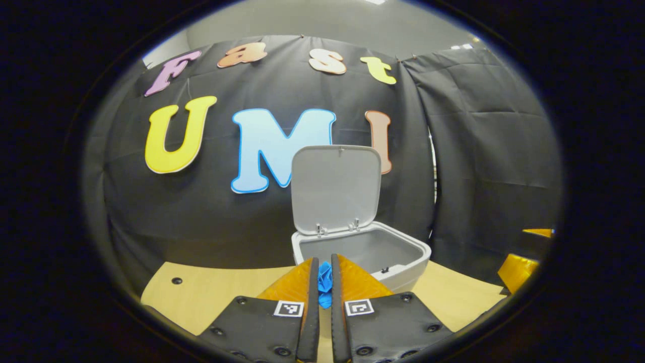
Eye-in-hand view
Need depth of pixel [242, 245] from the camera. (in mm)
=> about 529 millimetres
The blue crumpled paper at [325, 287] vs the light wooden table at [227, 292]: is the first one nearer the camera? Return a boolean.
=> true
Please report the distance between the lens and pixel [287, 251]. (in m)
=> about 0.591 metres
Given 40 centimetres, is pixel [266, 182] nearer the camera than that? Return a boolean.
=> false
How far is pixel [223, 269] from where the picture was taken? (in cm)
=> about 49.6 centimetres
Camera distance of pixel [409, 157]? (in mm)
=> about 789 millimetres
